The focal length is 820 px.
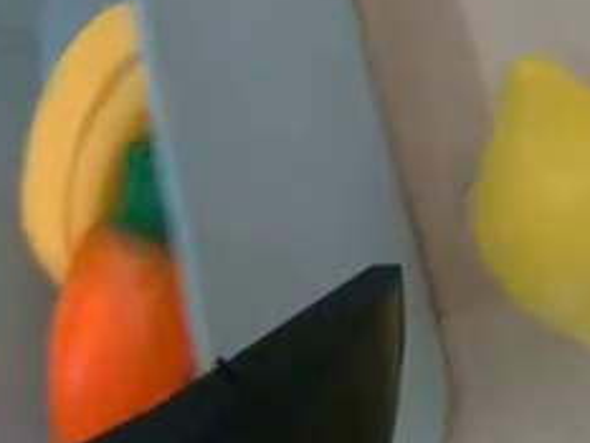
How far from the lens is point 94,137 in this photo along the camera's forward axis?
0.235 meters

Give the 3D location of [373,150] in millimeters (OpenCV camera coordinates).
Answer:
(20, -17, 202)

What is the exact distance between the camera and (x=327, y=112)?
18.9 cm

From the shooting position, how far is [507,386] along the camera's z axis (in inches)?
7.28

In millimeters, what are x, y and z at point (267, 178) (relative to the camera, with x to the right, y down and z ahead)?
(-4, -8, 162)

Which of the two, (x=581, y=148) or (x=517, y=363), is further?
(x=517, y=363)

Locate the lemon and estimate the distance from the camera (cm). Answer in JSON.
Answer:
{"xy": [586, 211], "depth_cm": 13.7}

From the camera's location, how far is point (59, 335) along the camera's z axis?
0.751 ft

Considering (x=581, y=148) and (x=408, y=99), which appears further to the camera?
(x=408, y=99)

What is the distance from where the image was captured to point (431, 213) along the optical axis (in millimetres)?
199

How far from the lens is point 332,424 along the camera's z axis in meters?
0.076

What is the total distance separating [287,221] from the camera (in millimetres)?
163

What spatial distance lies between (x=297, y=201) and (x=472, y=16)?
0.221ft

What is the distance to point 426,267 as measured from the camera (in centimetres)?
20.0

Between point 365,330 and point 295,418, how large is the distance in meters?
0.019

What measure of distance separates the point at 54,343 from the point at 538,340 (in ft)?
0.406

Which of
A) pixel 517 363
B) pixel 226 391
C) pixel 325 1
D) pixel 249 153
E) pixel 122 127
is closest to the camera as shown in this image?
pixel 226 391

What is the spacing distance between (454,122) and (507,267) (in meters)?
0.057
